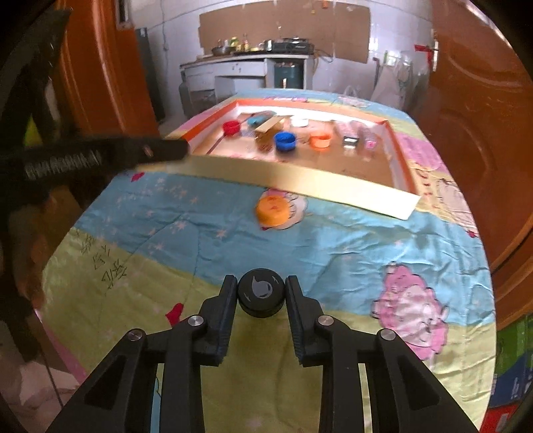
The orange cap located at (272, 208) is roughly 0.030 m across.
The z-distance from the camera to the black round lid located at (262, 289) is 0.116 m.
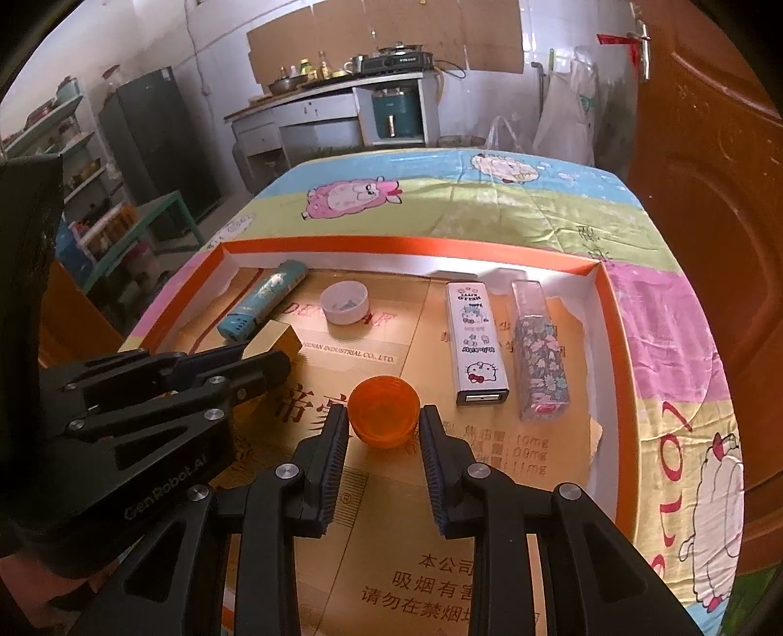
The small white cap located at (343, 301) is roughly 0.029 m across.
The z-distance from the camera to the orange-rimmed cardboard tray located at (381, 573) is 0.099 m.
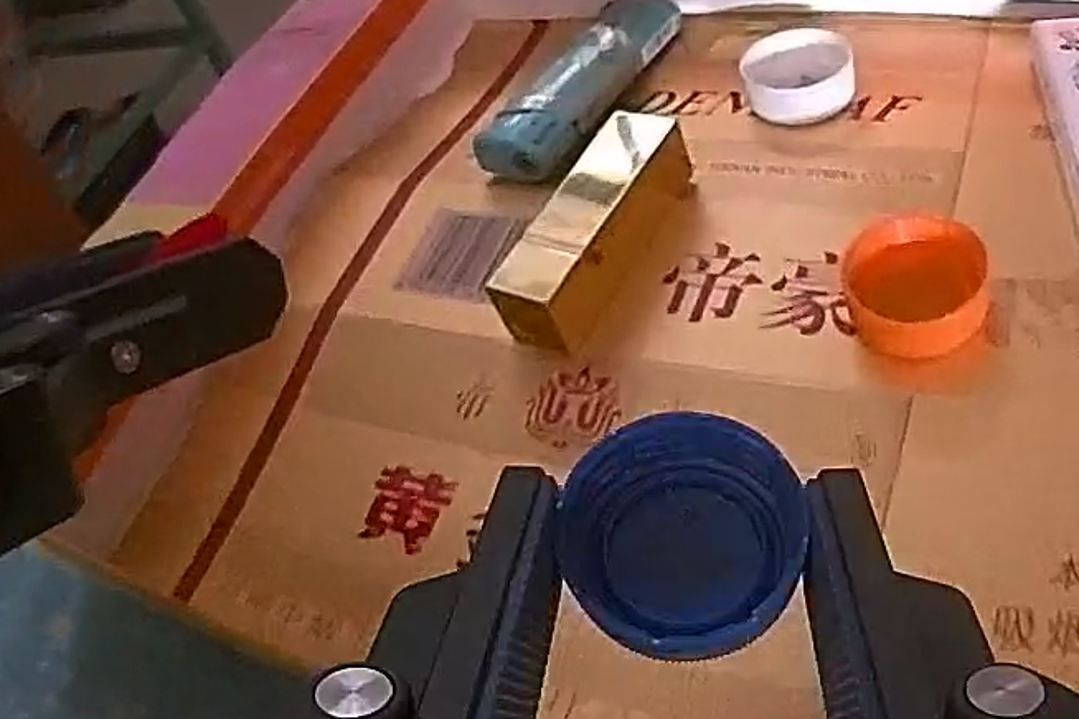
The gold box located at (574, 254) is roughly 0.024 m across.
The z-distance from the camera to the blue bottle cap located at (685, 515) is 0.121 m.
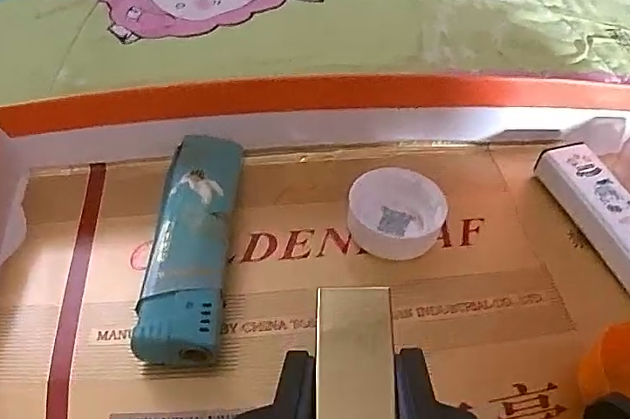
The teal lighter located at (180, 301) is roughly 0.022 m across.
The z-distance from the camera to the teal lighter located at (180, 301) is 0.132 m.
